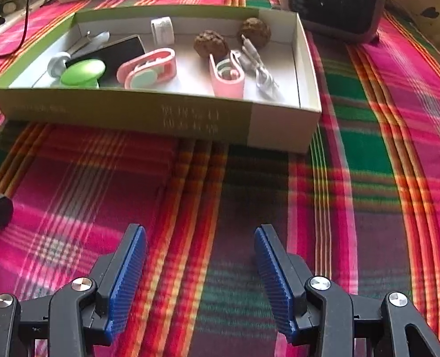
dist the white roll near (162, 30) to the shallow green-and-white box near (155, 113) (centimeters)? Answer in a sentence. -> My estimate is 11.6 cm.
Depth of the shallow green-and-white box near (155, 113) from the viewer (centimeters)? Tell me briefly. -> About 14.9 cm from the camera.
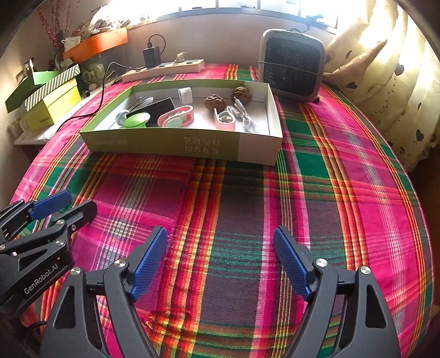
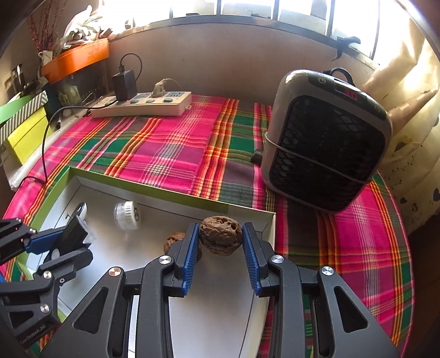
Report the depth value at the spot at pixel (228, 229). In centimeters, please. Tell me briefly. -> 10.8 cm or so.
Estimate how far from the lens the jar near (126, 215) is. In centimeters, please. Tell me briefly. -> 12.6 cm, roughly.
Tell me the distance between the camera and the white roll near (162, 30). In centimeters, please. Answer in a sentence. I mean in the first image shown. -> The depth is 21.5 cm.
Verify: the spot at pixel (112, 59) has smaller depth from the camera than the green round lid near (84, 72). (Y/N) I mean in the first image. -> N
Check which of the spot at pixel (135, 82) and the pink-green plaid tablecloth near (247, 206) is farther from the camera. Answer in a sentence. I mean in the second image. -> I think the spot at pixel (135, 82).
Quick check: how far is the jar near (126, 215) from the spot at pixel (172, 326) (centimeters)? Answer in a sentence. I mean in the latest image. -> That's roughly 9.8 cm.
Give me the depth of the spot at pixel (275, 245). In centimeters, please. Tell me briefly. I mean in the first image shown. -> 10.2 cm from the camera.
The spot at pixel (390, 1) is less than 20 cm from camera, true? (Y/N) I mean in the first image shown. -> N
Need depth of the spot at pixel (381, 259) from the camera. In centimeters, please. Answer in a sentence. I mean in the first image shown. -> The depth is 12.2 cm.
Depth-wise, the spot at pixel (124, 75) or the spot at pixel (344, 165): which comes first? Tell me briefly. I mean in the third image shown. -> The spot at pixel (344, 165), it seems.
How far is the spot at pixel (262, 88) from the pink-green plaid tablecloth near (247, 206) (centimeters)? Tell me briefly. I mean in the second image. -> Just about 19.1 cm.
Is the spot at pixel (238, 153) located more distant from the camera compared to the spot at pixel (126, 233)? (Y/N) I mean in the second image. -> Y
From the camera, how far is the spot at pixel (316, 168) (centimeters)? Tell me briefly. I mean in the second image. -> Estimated at 15.8 cm.
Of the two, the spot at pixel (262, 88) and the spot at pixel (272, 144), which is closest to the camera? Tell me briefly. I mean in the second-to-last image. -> Going with the spot at pixel (272, 144).
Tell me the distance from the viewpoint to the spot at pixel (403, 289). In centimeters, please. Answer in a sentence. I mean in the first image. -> I'd estimate 11.2 cm.
